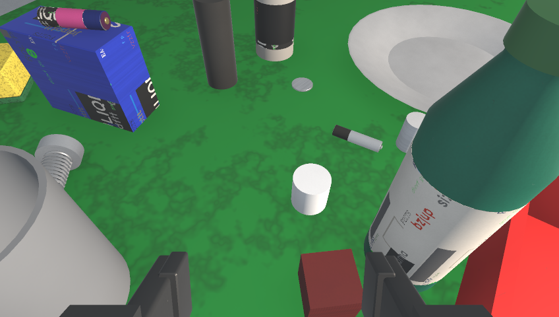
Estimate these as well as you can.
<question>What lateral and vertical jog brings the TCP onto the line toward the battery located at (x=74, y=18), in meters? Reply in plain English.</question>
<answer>You point straight at the battery located at (x=74, y=18) after moving 0.153 m to the left and 0.120 m up.</answer>
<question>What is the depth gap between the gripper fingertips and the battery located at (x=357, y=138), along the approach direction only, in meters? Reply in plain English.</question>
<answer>Projected onto the approach axis, the distance from the fingertips to the battery located at (x=357, y=138) comes to 0.167 m.</answer>
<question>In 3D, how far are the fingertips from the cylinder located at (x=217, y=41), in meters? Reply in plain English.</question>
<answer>Measured at the fingertips, my distance to the cylinder located at (x=217, y=41) is 0.239 m.</answer>
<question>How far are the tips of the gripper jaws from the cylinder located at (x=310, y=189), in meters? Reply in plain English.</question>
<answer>From the end effector fingertips to the cylinder located at (x=310, y=189) it is 0.103 m.</answer>
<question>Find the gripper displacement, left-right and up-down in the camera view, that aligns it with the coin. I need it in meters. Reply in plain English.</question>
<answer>The gripper is lined up with the coin once it moves 0.027 m to the right and 0.069 m up.</answer>
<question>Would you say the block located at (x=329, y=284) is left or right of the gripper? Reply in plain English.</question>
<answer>With the gripper as reference, the block located at (x=329, y=284) sits to the right.</answer>
